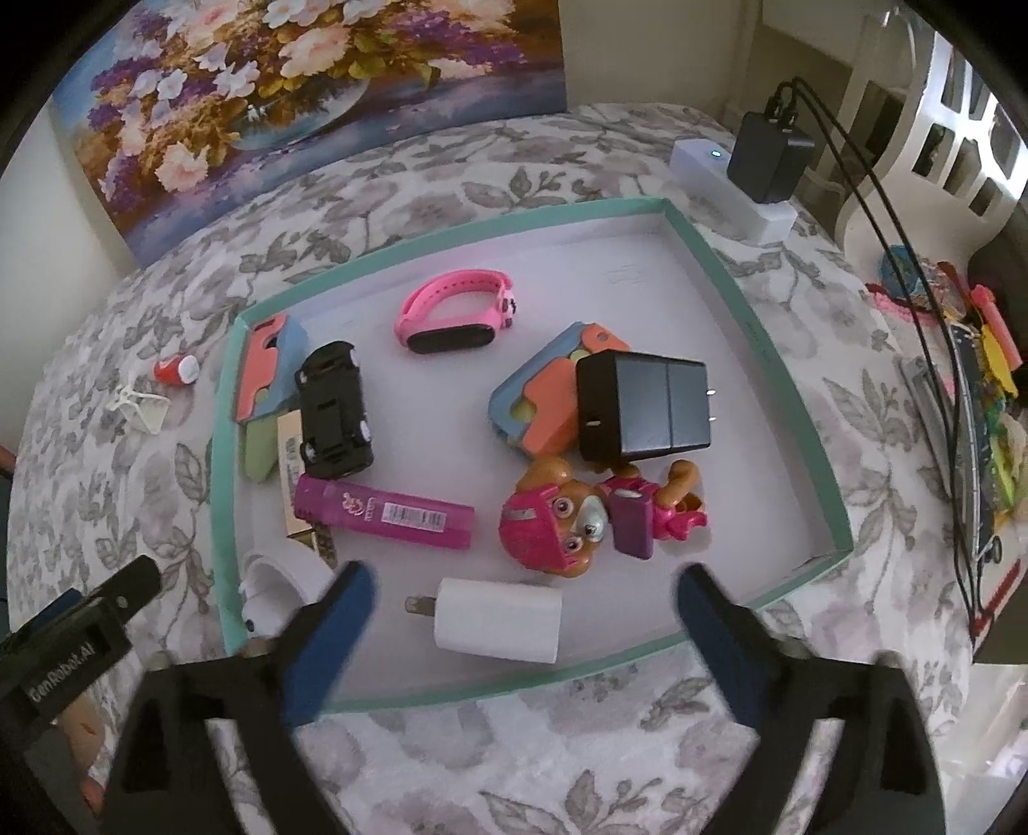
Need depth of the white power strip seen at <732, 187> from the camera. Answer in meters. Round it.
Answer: I'd estimate 0.22 m.
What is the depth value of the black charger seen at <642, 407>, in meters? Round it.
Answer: The black charger seen at <642, 407> sits about 0.14 m away.
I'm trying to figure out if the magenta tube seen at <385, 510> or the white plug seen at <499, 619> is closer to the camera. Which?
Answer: The white plug is the nearer one.
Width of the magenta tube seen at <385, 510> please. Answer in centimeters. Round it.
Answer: 2 cm
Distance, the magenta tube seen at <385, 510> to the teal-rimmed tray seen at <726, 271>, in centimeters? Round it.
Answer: 21 cm or so.
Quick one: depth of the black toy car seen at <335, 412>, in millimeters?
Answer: It's about 170 mm away.
